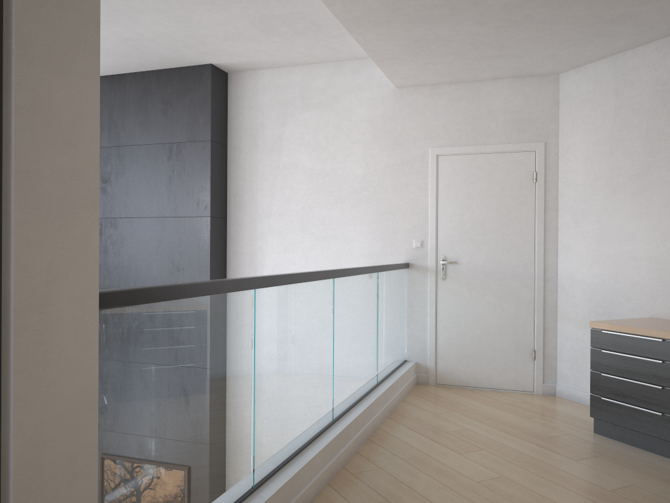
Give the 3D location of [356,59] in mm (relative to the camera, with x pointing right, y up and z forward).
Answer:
(200, 1798, 5450)

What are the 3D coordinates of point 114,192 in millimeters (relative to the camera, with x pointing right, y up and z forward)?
(-2273, 603, 5972)

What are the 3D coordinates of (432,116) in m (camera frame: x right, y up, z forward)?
(0.88, 1.21, 5.22)

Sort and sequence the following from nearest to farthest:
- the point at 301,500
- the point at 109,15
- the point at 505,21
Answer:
the point at 301,500 < the point at 505,21 < the point at 109,15

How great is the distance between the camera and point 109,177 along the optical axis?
236 inches

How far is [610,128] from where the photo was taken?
442cm

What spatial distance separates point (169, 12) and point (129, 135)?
183 cm

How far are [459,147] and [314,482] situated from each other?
3305mm

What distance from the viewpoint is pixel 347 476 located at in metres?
3.11

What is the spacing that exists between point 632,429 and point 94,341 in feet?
11.0

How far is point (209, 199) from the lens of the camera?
221 inches

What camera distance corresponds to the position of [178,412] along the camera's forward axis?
1.92 meters

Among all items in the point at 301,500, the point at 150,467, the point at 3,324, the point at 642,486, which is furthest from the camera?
the point at 642,486

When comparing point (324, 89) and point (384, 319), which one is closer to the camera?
point (384, 319)

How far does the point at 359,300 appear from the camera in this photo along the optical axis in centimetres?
389

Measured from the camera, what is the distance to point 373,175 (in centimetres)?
539

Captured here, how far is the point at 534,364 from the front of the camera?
4938 millimetres

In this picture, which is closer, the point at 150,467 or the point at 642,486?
the point at 150,467

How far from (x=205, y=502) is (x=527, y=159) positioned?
12.9 ft

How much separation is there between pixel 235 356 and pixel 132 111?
4.38 metres

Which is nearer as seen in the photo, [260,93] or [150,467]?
[150,467]

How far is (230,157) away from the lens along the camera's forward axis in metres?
5.89

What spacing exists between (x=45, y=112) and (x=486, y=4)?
9.70 feet
